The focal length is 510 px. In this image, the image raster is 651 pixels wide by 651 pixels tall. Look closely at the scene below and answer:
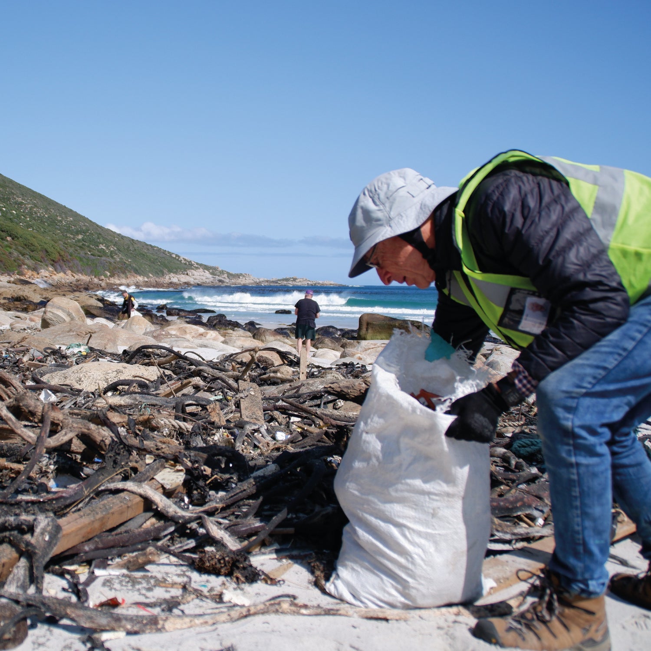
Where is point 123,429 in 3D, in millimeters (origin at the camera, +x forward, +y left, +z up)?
(2496, 982, -503)

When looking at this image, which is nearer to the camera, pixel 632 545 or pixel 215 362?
pixel 632 545

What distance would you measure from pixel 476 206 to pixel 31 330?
10786mm

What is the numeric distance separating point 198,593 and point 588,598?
1.18 metres

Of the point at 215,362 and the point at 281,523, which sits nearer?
the point at 281,523

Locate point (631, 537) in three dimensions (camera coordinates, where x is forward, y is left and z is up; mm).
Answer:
(2141, -1277, -886)

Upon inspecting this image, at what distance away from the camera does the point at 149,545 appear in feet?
6.06

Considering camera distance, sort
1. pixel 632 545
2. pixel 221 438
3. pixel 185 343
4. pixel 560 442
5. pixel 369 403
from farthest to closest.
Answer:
pixel 185 343, pixel 221 438, pixel 632 545, pixel 369 403, pixel 560 442

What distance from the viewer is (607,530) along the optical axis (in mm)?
1471

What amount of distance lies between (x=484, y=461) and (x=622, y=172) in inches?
38.7

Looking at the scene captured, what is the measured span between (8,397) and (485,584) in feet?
7.42

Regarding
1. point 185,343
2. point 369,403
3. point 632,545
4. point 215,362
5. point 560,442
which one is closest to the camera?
point 560,442

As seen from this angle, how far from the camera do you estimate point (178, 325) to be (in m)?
12.9

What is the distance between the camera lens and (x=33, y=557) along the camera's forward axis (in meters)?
1.60

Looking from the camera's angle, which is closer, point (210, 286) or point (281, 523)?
point (281, 523)

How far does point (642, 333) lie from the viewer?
1.42 m

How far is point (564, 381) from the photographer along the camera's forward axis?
1414 millimetres

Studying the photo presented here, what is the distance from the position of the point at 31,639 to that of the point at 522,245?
1691 mm

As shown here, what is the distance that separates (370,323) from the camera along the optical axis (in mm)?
15961

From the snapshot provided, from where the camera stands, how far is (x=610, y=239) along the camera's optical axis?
1420 mm

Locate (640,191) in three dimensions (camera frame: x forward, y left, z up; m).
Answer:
(1.48, -0.91, 0.39)

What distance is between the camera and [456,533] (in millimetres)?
1623

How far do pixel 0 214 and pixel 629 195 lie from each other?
6271 cm
